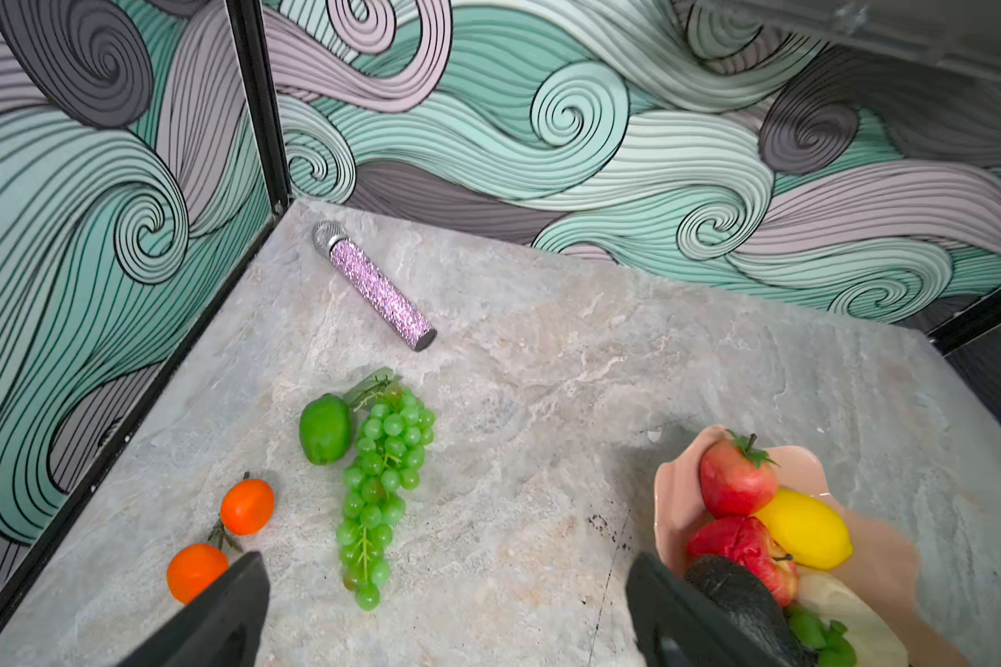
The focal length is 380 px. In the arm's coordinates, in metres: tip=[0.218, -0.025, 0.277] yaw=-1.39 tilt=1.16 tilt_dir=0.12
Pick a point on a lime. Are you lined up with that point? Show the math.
Lime: at (324, 436)
Spot straight below the gripper: (394, 650)
Error right in the image ≈ -0.077 m
Error up in the image ≈ 0.148 m
Image right, in the arm's axes = (cos(yaw), sin(yaw)) = (cos(-1.39), sin(-1.39)) = (0.180, -0.984)
Image up, in the arm's axes = (-sin(yaw), cos(yaw)) = (0.984, 0.180)
Move = error right · image right + error up · image up = -0.077 · (0.180, -0.984) + 0.148 · (0.984, 0.180) = (0.132, 0.102) m
Target = tip + move = (0.218, -0.025) + (0.132, 0.102) = (0.350, 0.077) m
Length of the move = √(0.132² + 0.102²) = 0.167 m
Lined up (within 0.02 m)? 0.167 ≥ 0.02, so no
